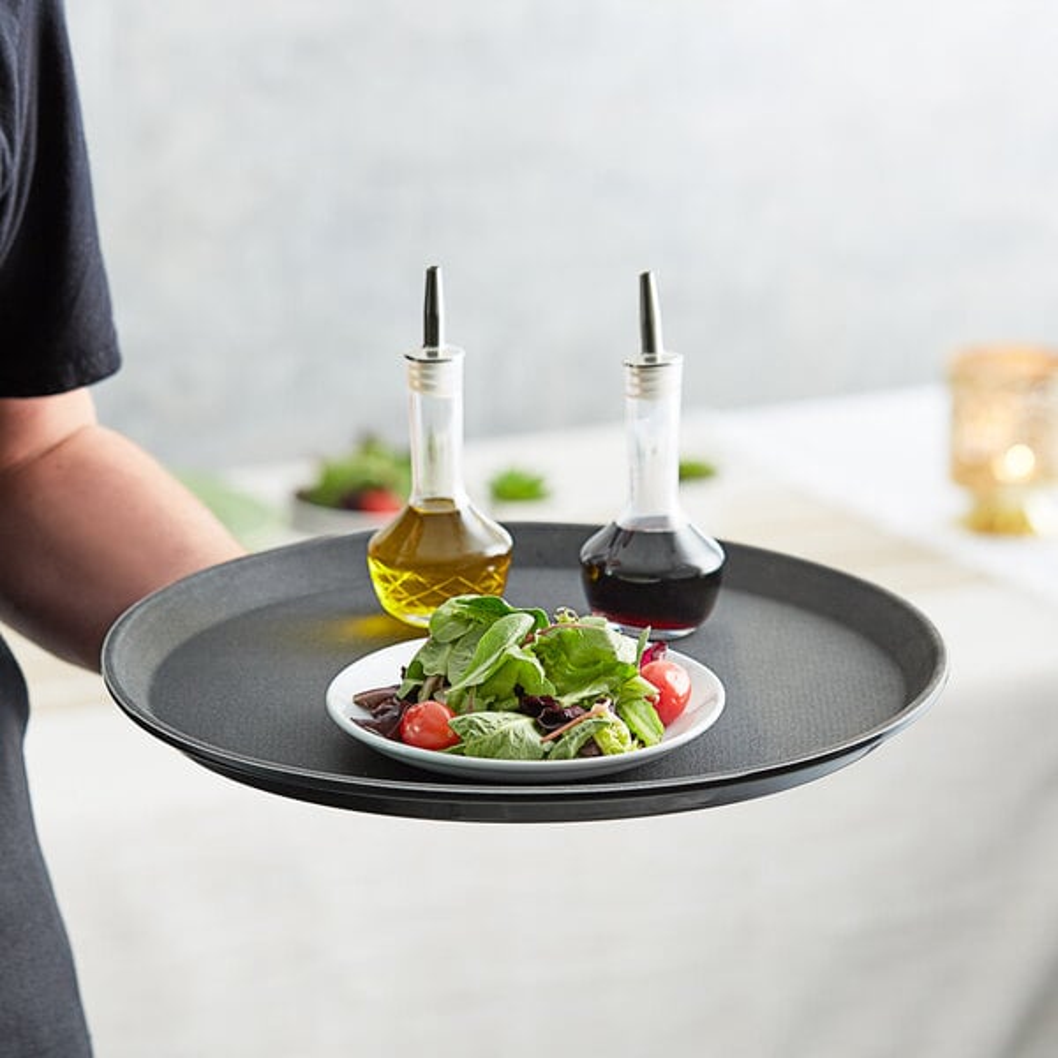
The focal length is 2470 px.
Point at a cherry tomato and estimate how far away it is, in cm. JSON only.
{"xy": [669, 688], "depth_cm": 117.6}
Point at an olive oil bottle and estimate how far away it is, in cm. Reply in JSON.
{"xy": [438, 492], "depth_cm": 131.6}
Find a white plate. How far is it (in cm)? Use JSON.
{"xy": [510, 769], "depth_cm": 108.9}
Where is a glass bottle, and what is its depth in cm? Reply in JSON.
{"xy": [651, 519], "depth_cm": 130.9}
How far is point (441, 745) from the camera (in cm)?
112.1
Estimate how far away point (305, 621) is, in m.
1.337
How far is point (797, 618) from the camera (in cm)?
133.4
